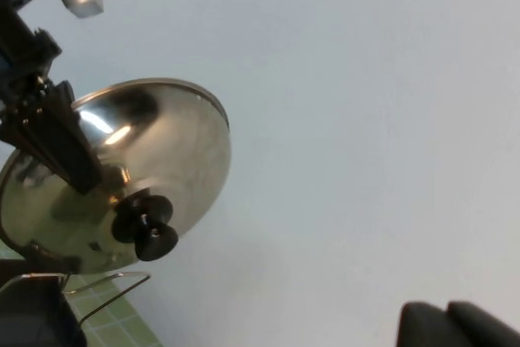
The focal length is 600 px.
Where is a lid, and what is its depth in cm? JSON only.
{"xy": [158, 134], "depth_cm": 43.4}
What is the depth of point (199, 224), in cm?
72.2
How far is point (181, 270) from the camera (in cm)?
74.3
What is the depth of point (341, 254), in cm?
61.2
